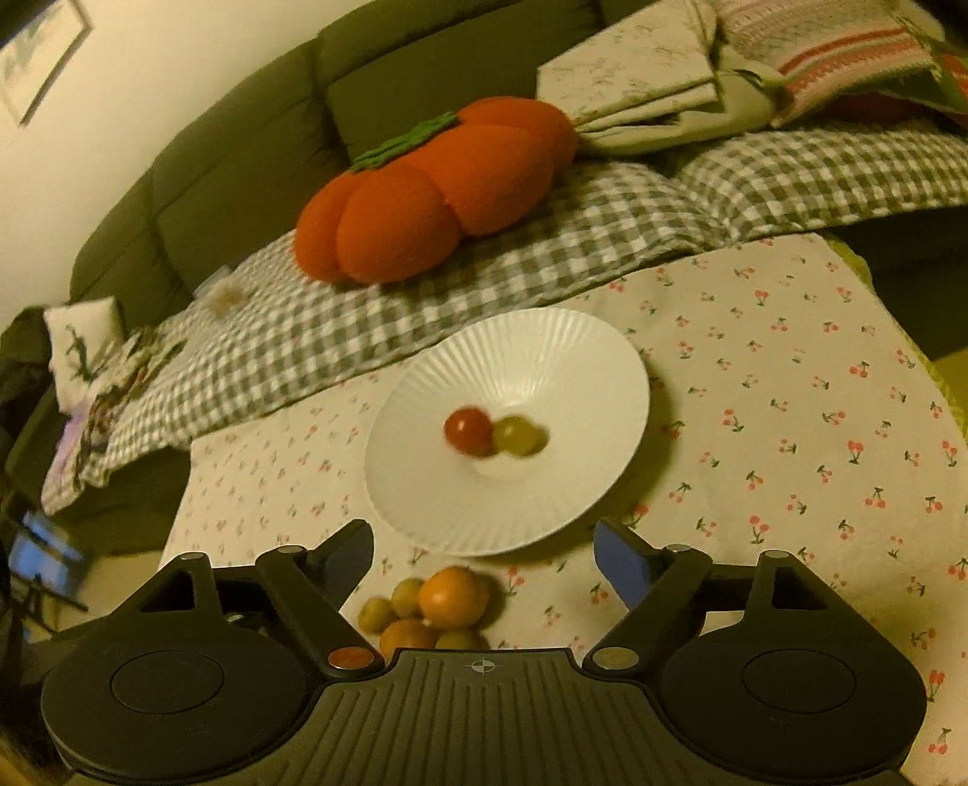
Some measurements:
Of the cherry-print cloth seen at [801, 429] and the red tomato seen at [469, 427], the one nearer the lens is the cherry-print cloth.
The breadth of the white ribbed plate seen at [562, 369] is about 0.21 m.
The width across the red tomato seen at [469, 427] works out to 0.03 m.
